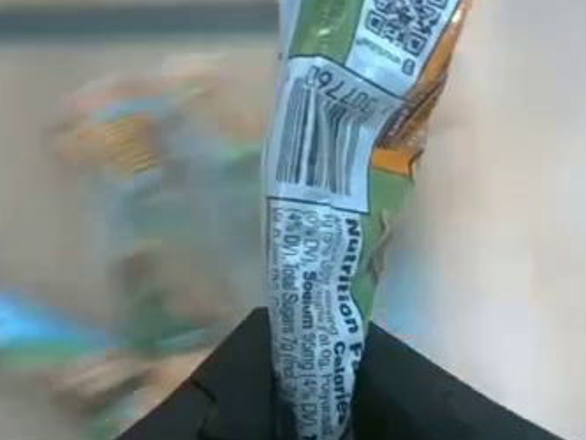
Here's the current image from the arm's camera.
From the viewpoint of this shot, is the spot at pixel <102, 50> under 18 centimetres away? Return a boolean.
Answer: False
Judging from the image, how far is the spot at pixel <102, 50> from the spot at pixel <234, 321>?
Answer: Approximately 14.6 centimetres.
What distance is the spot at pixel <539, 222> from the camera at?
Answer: Approximately 26.5 centimetres.
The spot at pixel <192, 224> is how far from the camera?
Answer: Approximately 24.6 centimetres.
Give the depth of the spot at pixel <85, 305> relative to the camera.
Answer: Approximately 23.8 centimetres.
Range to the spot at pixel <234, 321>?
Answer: Approximately 23.5 centimetres.
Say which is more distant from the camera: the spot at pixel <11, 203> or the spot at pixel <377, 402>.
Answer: The spot at pixel <11, 203>.
